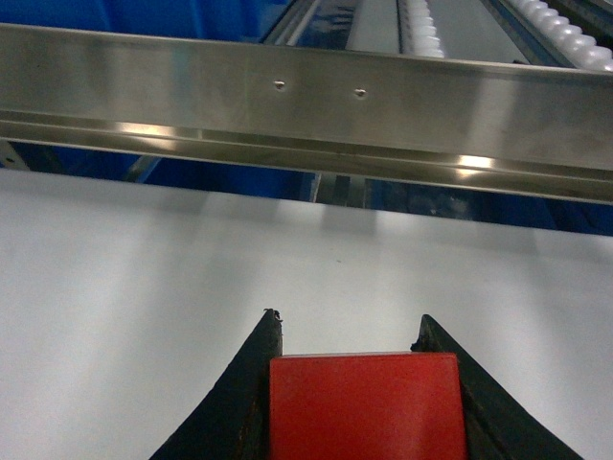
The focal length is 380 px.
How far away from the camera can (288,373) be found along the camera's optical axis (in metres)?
0.069

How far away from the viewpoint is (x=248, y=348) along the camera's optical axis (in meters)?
0.078

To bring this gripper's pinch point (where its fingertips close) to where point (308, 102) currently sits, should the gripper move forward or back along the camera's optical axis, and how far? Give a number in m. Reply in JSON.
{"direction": "forward", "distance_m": 0.177}

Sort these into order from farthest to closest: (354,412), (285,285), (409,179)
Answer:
(285,285)
(409,179)
(354,412)

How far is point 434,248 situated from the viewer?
38.5 centimetres

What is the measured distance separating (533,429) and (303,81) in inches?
9.92

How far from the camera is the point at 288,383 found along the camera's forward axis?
69 millimetres

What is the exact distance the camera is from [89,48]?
265 mm

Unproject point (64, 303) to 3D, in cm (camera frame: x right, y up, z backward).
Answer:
(-22.7, -5.9, -34.8)

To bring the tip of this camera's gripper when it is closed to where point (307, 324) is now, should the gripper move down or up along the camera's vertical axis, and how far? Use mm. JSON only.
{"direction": "down", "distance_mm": 52}

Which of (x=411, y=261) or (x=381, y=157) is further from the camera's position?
(x=411, y=261)

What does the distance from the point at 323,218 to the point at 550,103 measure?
0.733ft

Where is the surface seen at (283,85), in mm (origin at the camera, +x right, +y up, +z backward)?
(-21, 108, -272)

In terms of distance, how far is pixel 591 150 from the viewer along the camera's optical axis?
28.3 centimetres

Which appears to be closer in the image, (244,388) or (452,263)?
(244,388)

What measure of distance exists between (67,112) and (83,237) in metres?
0.136

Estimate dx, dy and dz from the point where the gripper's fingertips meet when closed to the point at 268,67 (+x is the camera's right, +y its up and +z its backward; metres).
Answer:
(-0.040, 0.140, -0.161)

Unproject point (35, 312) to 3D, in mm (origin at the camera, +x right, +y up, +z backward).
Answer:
(-249, -67, -342)

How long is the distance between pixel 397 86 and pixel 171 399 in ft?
0.940

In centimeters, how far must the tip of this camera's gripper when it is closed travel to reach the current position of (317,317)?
24.3

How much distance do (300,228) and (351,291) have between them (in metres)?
0.089

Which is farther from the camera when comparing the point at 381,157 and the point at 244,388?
the point at 381,157

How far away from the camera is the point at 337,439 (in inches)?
2.51

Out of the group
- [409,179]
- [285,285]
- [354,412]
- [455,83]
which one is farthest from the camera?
[285,285]

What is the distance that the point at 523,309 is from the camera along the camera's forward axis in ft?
1.135

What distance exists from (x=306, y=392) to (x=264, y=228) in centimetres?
33.8

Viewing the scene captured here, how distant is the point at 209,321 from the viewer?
0.337 metres
